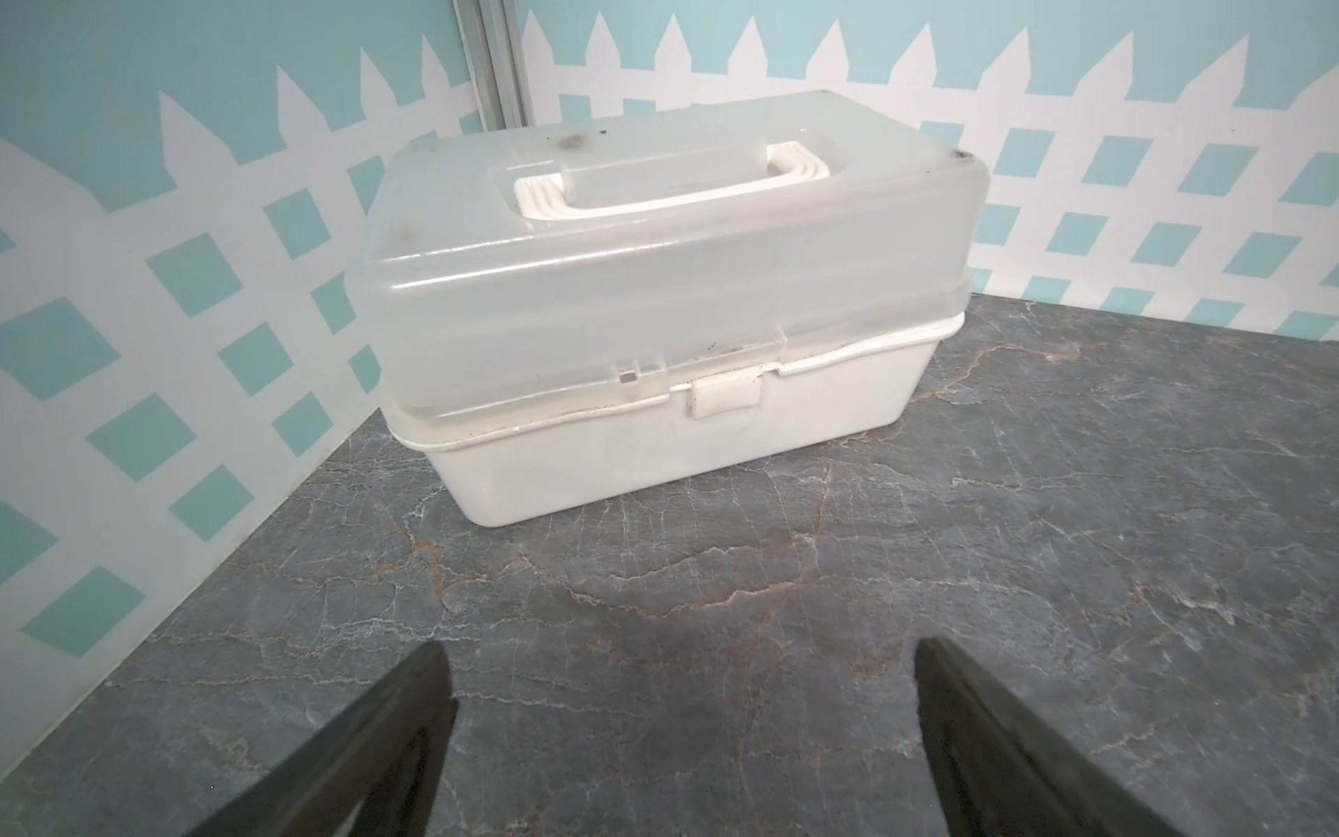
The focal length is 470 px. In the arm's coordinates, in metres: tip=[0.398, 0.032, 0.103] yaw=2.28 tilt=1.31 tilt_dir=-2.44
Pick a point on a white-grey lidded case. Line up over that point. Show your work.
White-grey lidded case: at (653, 291)
Going straight down, the gripper lands at: (679, 788)
Gap right in the picture ≈ -0.007 m
Gap up in the picture ≈ 0.116 m
Picture right, in the arm's axes = (cos(yaw), sin(yaw)) = (cos(2.28), sin(2.28)) = (-0.651, 0.759)
Picture up, in the arm's axes = (-sin(yaw), cos(yaw)) = (-0.759, -0.651)
Move = gap right · picture right + gap up · picture up = -0.007 · (-0.651, 0.759) + 0.116 · (-0.759, -0.651) = (-0.083, -0.081) m
Goal = tip + move = (0.398, 0.032) + (-0.083, -0.081) = (0.315, -0.049) m
Distance to move = √((-0.083)² + (-0.081)²) = 0.116 m
Lined up to begin with (within 0.02 m)? 0.116 ≥ 0.02, so no
